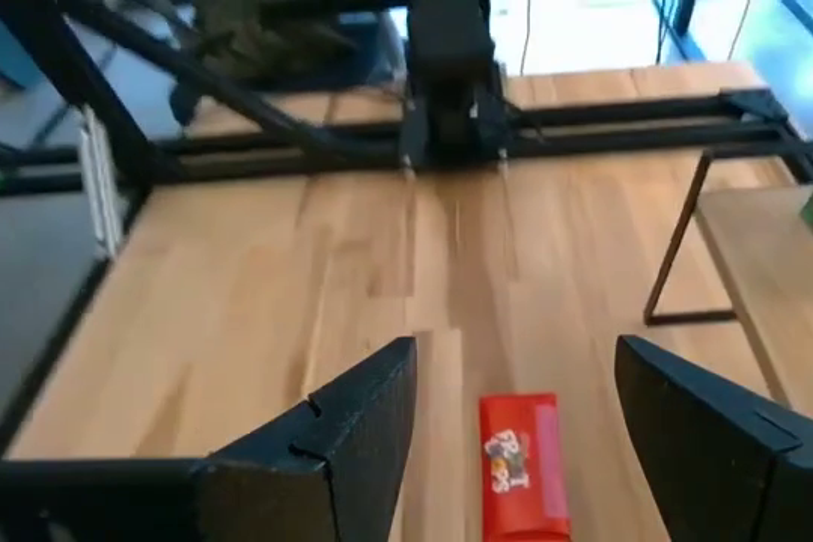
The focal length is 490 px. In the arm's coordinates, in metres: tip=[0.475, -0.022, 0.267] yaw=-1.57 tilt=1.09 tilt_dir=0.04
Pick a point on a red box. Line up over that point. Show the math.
Red box: at (524, 496)
Spot straight below the gripper: (521, 529)
Gap right in the image ≈ 0.003 m
Gap up in the image ≈ 0.014 m
Image right, in the arm's axes = (cos(yaw), sin(yaw)) = (cos(-1.57), sin(-1.57)) = (0.001, -1.000)
Image up, in the arm's axes = (-sin(yaw), cos(yaw)) = (1.000, 0.001)
Move = gap right × image right + gap up × image up = 0.003 × (0.001, -1.000) + 0.014 × (1.000, 0.001) = (0.014, -0.003) m
Goal = tip + move = (0.475, -0.022) + (0.014, -0.003) = (0.489, -0.025) m
Length of the move = √(0.014² + (-0.003)²) = 0.014 m
Lined up to begin with (within 0.02 m)? 0.014 < 0.02, so yes
